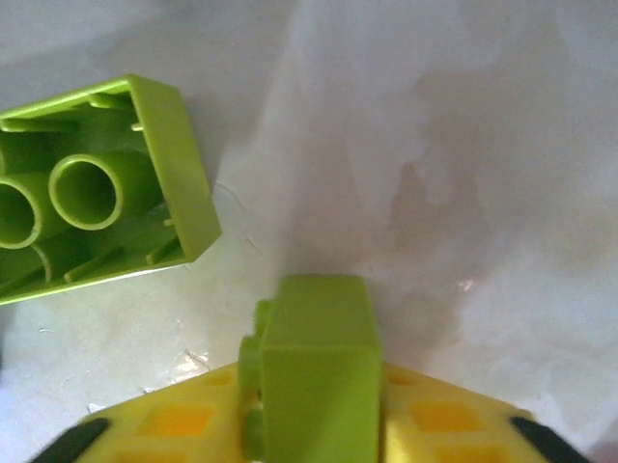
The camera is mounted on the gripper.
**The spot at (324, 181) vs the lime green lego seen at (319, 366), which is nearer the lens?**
the lime green lego seen at (319, 366)

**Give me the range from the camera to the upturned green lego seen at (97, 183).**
about 2.9 inches

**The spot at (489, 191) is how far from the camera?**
about 3.2 inches

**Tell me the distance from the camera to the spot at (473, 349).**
about 3.6 inches

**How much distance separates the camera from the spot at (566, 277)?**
about 3.4 inches

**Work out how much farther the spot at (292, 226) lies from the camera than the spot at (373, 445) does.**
about 0.9 inches

